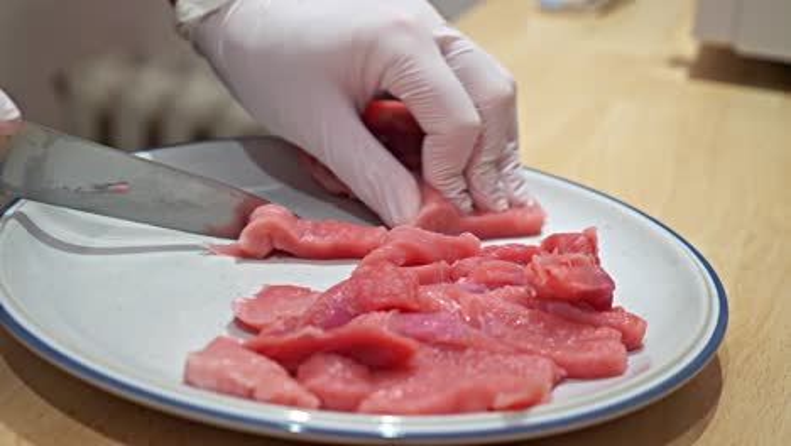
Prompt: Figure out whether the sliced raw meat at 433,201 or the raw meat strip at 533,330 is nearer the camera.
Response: the raw meat strip

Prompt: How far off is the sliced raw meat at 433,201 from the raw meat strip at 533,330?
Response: 0.104 meters

